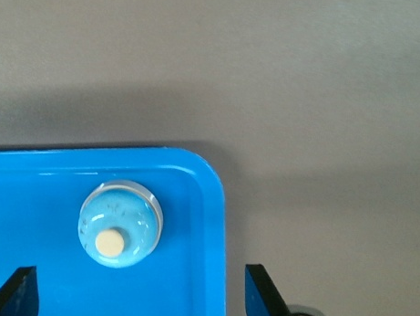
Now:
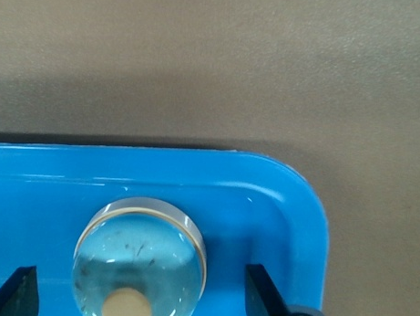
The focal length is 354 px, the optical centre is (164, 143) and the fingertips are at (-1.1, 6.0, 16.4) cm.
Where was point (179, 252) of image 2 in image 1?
[139, 208]
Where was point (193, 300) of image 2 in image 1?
[152, 238]
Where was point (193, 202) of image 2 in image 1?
[151, 180]
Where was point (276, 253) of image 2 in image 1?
[200, 209]
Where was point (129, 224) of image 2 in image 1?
[110, 194]
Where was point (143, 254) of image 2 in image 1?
[117, 210]
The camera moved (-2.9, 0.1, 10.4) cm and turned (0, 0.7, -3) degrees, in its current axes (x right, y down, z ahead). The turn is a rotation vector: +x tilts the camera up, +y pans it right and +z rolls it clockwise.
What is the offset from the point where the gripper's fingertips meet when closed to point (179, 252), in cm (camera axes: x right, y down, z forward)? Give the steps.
Match in image 1: (139, 208)
Lens distortion: small
Without the rotation = (139, 208) rotated by (0, -0.7, 3) degrees = (131, 207)
Shift in x = 131 - 179 = -48 px
Pixels from centre = 131 - 164 = -33 px
Depth = (focal length * move right - pixels from centre * move ahead) / shift = (354 * (-2.9) - (-33) * 10.4) / (-48) = (-1026.6 - (-343.2)) / (-48) = -683.4 / (-48) = 14.2 cm
Right of the camera = (x - centre x) * depth / focal length = (179 - 164) * 14.2 / 354 = 0.6 cm
Down from the camera = (y - centre y) * depth / focal length = (252 - 143) * 14.2 / 354 = 4.4 cm
Offset = (right, down, depth) - fingertips = (0.6, 4.4, 14.2) - (-1.1, 6.0, 16.4) = (1.7, -1.6, -2.2) cm
Would closing now pinch that exact spot? maybe
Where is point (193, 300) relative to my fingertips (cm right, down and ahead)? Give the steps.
Match in image 1: (152, 238)
Lens distortion: small
Without the rotation = (152, 238) rotated by (0, -0.7, 3) degrees = (143, 237)
Shift in y = 237 - 300 = -63 px
Pixels from centre = 237 - 143 = 94 px
Depth = (focal length * move down - pixels from centre * move ahead) / shift = (354 * 0.1 - 94 * 10.4) / (-63) = (35.4 - 977.6) / (-63) = -942.2 / (-63) = 15.0 cm
Right of the camera = (x - centre x) * depth / focal length = (193 - 164) * 15.0 / 354 = 1.2 cm
Down from the camera = (y - centre y) * depth / focal length = (300 - 143) * 15.0 / 354 = 6.7 cm
Offset = (right, down, depth) - fingertips = (1.2, 6.7, 15.0) - (-1.1, 6.0, 16.4) = (2.3, 0.7, -1.4) cm
Would closing now pinch that exact spot? maybe
